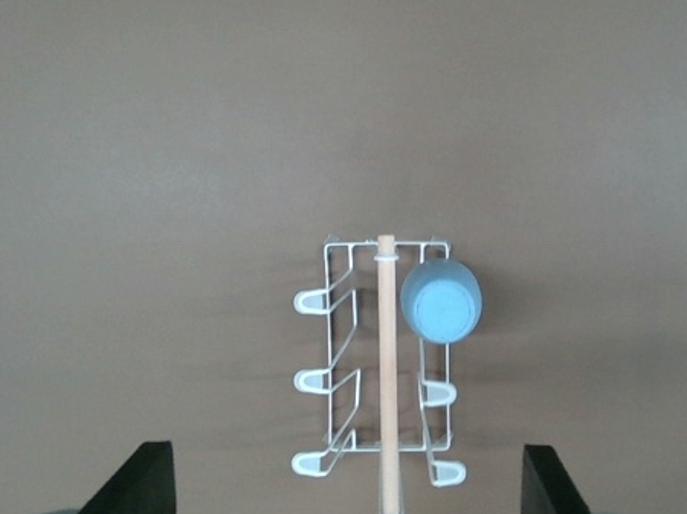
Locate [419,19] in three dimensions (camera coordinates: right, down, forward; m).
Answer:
(0.081, -0.255, 0.628)

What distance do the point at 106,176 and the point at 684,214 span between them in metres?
0.634

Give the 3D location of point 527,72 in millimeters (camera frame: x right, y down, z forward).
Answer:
(198, -199, 622)

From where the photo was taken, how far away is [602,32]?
61.2 cm

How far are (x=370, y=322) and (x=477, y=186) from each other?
0.189 m

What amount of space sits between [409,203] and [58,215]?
388 millimetres

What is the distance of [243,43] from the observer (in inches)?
25.39

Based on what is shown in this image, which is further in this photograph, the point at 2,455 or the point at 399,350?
the point at 2,455

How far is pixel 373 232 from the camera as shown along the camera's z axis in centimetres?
64.7

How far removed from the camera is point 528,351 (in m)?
0.641

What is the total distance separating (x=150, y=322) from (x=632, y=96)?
58.3 cm

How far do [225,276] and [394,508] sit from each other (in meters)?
0.311

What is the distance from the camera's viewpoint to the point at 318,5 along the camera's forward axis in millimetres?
635

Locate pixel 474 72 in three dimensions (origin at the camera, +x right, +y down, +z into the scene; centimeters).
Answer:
(14.1, -19.9, 62.6)

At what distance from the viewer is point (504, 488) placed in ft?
2.144

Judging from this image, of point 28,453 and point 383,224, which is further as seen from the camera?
point 28,453

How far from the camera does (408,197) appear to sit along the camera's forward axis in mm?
641

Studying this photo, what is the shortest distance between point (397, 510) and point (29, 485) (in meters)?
0.459

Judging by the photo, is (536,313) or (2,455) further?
(2,455)

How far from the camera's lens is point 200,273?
665 mm

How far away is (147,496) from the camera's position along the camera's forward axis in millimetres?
138
